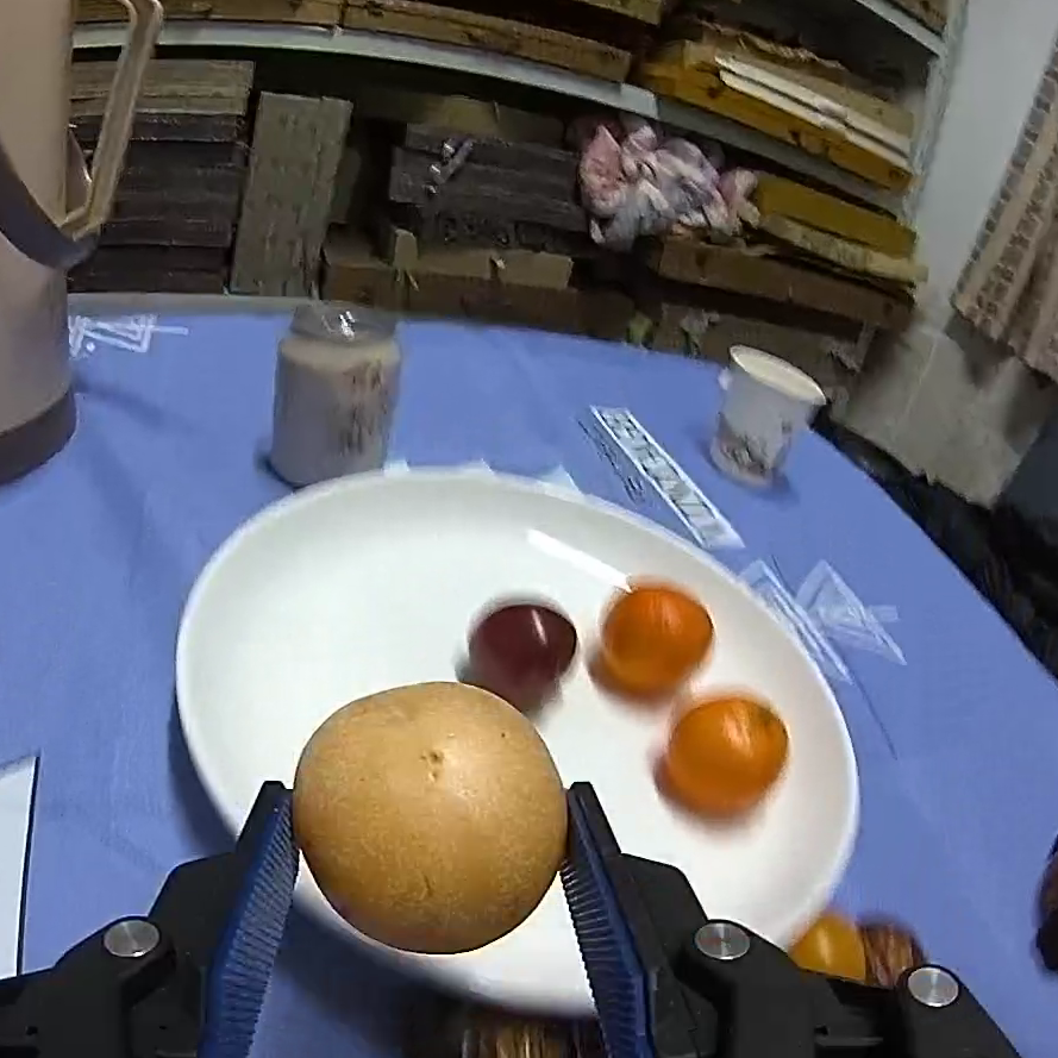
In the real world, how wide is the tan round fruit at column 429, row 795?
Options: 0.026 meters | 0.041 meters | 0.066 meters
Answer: 0.041 meters
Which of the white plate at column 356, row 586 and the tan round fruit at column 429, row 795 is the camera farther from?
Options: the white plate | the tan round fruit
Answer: the white plate
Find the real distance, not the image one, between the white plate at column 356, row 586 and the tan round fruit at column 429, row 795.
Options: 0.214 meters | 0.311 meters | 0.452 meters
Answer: 0.214 meters
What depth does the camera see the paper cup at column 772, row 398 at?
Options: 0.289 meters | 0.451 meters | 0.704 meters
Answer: 0.451 meters
